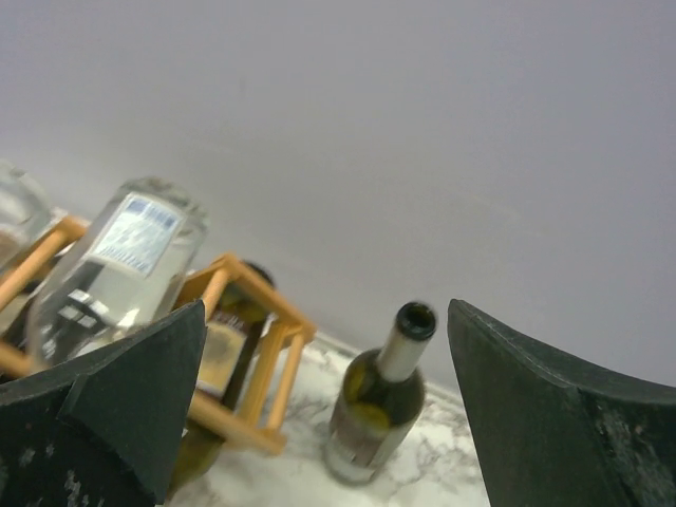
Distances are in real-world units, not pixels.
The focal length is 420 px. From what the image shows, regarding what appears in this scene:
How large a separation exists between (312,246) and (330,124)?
0.17 meters

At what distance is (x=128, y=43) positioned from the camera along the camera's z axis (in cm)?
40.9

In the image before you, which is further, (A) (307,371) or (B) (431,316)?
(A) (307,371)

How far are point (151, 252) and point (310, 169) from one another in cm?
17.7

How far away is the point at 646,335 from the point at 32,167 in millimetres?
841

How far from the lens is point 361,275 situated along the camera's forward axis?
1.645 ft

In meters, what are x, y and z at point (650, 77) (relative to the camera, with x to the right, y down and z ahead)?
(0.201, -0.116, 0.266)

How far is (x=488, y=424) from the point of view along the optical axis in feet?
0.35

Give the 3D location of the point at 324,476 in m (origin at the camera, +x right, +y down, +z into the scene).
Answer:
(-0.019, 0.255, 0.475)

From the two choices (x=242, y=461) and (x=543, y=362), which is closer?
(x=543, y=362)

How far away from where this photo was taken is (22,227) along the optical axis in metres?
0.38

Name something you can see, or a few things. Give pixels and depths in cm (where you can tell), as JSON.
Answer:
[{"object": "wine bottle", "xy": [379, 406], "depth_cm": 33.8}, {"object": "clear bottle", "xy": [96, 290]}, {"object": "wine rack", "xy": [270, 357], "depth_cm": 39.4}, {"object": "blue label", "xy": [135, 231], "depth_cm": 32.4}]

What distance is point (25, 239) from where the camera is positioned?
37.2 cm

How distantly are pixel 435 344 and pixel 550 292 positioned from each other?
0.563 ft

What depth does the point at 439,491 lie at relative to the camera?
1.577 ft

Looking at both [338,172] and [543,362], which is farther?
[338,172]

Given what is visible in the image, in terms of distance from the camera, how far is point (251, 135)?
1.394 ft

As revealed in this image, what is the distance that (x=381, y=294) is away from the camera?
0.51 metres
